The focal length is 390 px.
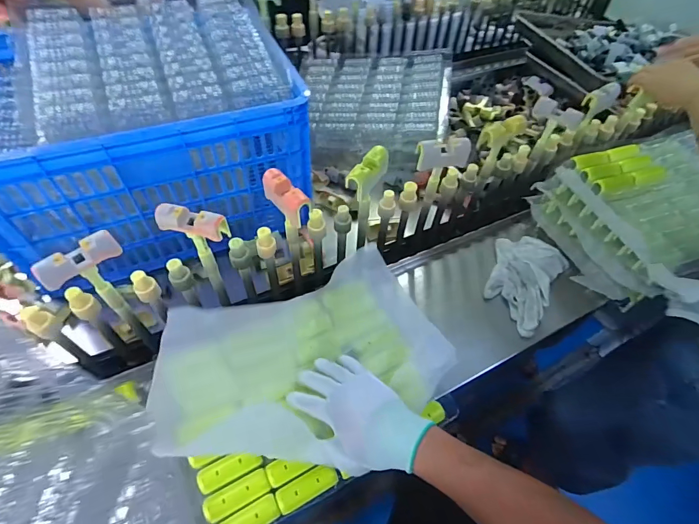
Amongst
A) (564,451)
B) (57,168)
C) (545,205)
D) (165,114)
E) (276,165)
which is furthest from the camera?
(564,451)

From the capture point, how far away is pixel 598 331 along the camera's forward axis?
1.523 m

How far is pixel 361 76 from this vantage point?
35.95 inches

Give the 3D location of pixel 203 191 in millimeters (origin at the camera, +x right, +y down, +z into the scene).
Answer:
(-239, -116, 653)

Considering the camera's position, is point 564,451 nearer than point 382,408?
No

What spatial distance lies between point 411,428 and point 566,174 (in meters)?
0.545

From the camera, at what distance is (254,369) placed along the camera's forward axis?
53.8 cm

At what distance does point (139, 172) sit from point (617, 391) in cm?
100.0

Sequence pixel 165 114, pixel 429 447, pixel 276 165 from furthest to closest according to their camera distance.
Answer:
pixel 276 165 → pixel 165 114 → pixel 429 447

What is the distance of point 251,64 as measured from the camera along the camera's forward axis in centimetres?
61.4

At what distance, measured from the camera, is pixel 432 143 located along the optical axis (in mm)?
541

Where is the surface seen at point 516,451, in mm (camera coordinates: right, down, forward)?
(576, 654, 1299)

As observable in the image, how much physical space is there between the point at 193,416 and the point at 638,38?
1.499 meters

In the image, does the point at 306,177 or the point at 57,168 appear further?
the point at 306,177

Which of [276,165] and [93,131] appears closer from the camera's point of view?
[93,131]

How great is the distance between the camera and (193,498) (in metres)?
0.494

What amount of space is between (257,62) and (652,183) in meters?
0.754

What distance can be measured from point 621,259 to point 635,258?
39mm

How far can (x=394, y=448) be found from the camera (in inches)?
17.79

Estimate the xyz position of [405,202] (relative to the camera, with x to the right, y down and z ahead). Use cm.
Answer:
(8.8, -9.3, 61.2)

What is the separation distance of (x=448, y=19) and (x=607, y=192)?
750 mm

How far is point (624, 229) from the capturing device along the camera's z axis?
0.620 metres

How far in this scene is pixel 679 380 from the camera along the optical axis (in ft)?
2.111
